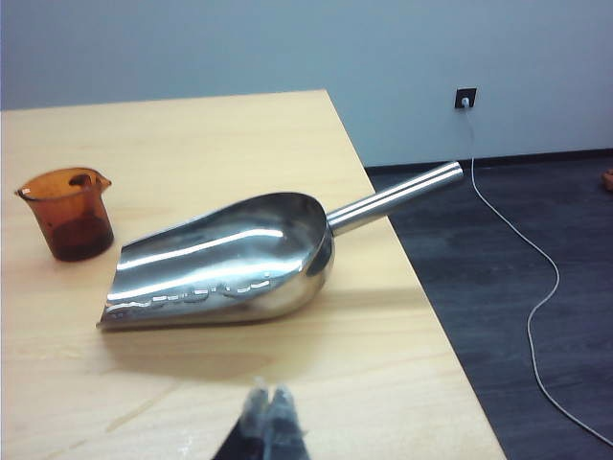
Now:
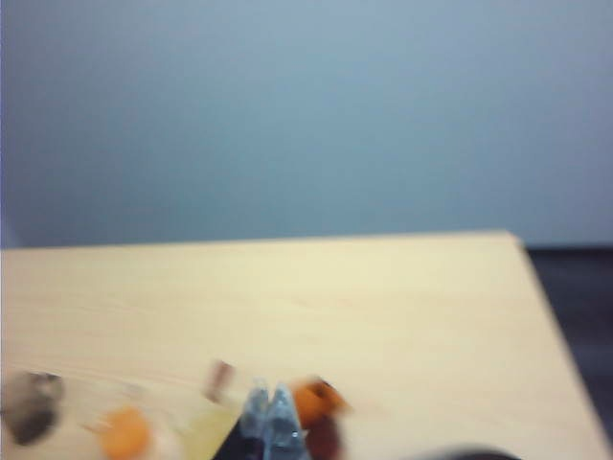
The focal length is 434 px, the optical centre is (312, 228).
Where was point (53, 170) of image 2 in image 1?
out of view
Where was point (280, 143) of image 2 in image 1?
[87, 44]
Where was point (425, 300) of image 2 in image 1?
[233, 135]
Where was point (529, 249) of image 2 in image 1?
hidden
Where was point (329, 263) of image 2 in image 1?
[128, 116]
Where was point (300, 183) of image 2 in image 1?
[118, 96]
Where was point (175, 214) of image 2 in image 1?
out of view
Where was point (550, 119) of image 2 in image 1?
[368, 34]
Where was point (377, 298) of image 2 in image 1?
[181, 137]
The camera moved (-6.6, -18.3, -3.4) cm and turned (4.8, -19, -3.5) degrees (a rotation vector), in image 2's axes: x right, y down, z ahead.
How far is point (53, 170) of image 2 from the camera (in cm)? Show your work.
Same point in image 1: out of view, so can't triangulate
Estimated depth: about 194.9 cm
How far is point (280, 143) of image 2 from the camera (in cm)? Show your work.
Same point in image 1: (87, 44)
Lens distortion: small
With the camera's turn undone = (87, 44) rotated by (-4.8, 19, 3.5) degrees = (260, 94)
Disparity in y = 94 - 143 = -49 px
Pixels from centre = 94 - 228 = -134 px
Depth = (focal length * move down - pixels from centre * move ahead) / disparity = (434 * (-18.3) - (-134) * (-3.4)) / (-49) = (-7942.2 - 455.6) / (-49) = -8397.8 / (-49) = 171.4 cm
